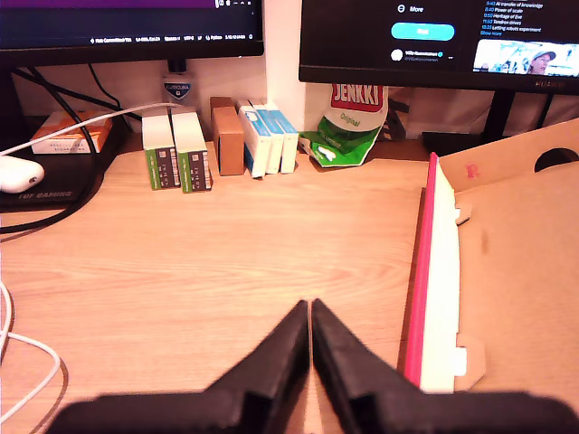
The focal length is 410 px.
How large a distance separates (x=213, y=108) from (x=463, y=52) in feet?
1.040

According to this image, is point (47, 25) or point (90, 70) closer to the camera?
point (47, 25)

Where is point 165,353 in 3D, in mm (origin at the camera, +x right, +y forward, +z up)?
(-90, 275, -86)

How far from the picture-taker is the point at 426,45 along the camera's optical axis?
0.451 metres

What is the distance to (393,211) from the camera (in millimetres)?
444

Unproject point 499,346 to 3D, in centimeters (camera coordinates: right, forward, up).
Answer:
(13.1, 26.9, -8.0)

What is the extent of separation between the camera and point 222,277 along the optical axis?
342 millimetres

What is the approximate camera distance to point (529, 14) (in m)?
0.428

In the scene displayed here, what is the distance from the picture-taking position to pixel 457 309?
0.319 metres

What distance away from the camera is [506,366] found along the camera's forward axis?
25.4cm

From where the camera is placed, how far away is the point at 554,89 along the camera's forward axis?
0.461 m

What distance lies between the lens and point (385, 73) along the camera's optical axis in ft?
1.540

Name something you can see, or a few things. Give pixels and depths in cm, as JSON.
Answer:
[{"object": "green bag", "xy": [349, 126], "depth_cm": 57.6}, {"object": "white mouse", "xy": [17, 174], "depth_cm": 42.1}]

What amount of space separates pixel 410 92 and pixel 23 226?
51.5cm

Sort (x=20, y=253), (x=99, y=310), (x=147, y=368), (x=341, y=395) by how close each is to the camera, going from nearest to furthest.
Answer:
(x=341, y=395) → (x=147, y=368) → (x=99, y=310) → (x=20, y=253)

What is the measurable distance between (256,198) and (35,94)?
0.364 meters

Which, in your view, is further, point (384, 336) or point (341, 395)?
point (384, 336)

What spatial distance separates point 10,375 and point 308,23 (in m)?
0.419
